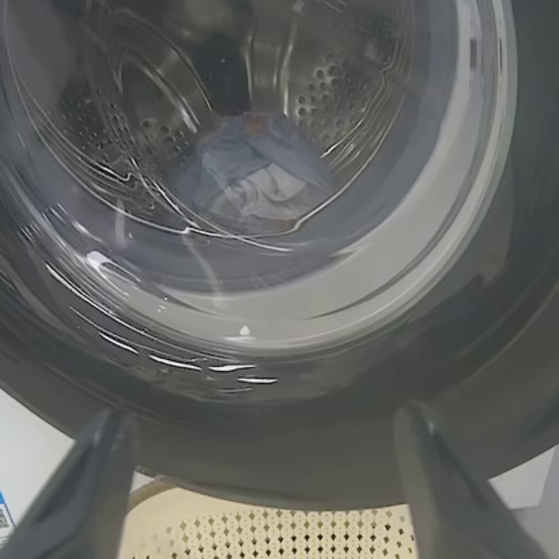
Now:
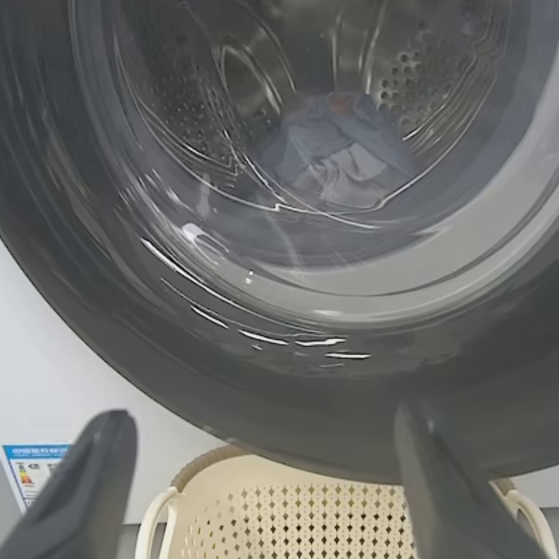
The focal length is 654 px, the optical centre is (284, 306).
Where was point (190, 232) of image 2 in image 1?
[95, 261]
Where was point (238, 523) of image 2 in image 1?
[179, 556]
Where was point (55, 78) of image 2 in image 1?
out of view
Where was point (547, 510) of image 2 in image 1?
hidden
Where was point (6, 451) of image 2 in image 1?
out of view
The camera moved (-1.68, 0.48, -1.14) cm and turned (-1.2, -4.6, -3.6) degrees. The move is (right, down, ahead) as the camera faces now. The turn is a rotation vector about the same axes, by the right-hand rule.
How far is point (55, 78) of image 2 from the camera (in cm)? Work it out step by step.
Same point in image 1: out of view, so can't triangulate
Estimated depth ≈ 39.6 cm
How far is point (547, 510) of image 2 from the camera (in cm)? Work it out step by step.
Same point in image 1: hidden, so can't triangulate
Estimated depth ≈ 65.3 cm
